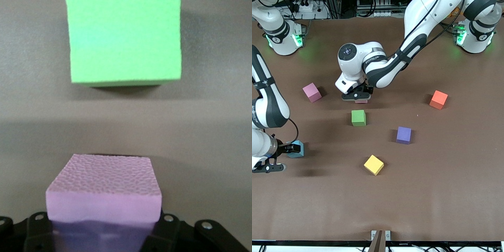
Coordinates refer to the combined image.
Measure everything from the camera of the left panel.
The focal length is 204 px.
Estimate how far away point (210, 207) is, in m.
0.177
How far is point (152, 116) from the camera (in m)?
0.166
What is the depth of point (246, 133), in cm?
16.5
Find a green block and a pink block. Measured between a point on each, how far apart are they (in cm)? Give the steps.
Green block: at (125, 42), depth ≈ 10.4 cm
Pink block: at (105, 191), depth ≈ 10.4 cm
Gap across the image ≈ 7.7 cm
Depth gap = 10.4 − 10.4 = 0.0 cm
Distance = √(gap across the image² + depth gap²) = √(7.7² + 0.0²) = 7.7 cm
